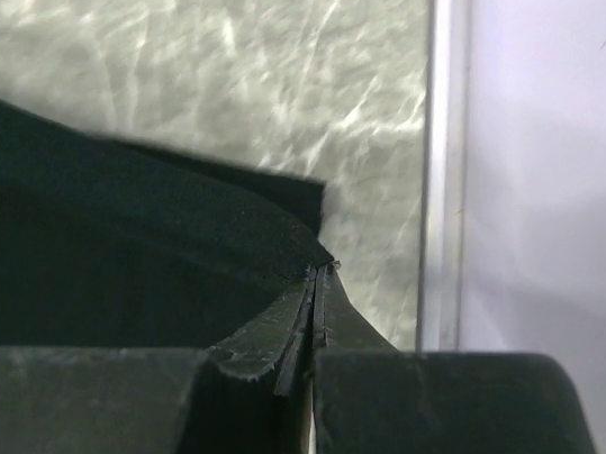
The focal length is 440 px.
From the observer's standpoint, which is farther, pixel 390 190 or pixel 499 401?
pixel 390 190

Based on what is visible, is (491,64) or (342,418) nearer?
(342,418)

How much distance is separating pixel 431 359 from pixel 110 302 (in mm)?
250

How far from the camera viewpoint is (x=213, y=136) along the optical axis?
24.5 centimetres

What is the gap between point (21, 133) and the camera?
0.248 m

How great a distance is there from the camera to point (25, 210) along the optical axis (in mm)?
251

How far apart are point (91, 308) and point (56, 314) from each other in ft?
0.064

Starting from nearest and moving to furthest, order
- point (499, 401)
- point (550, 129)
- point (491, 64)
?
point (499, 401)
point (550, 129)
point (491, 64)

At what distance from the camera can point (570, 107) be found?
0.507 ft

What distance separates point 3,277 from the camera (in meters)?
0.255

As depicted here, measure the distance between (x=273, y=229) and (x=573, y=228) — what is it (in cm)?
14.0

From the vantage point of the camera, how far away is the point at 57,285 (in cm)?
25.3

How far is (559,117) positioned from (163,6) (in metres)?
0.212

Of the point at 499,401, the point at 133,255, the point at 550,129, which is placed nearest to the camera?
the point at 499,401

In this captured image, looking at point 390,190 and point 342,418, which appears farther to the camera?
point 390,190

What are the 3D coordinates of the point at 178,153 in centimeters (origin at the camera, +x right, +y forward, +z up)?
(-6.8, 24.6, 4.0)

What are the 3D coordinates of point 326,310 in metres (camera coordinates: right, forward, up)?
(0.006, 0.101, -0.019)

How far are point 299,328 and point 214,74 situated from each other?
0.192 m

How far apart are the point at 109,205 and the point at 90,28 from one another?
99 millimetres

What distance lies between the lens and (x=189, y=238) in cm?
24.3

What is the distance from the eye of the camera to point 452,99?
0.252 m

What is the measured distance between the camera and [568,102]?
15.6 cm

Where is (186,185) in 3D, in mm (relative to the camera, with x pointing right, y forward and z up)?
(-63, 242, 22)
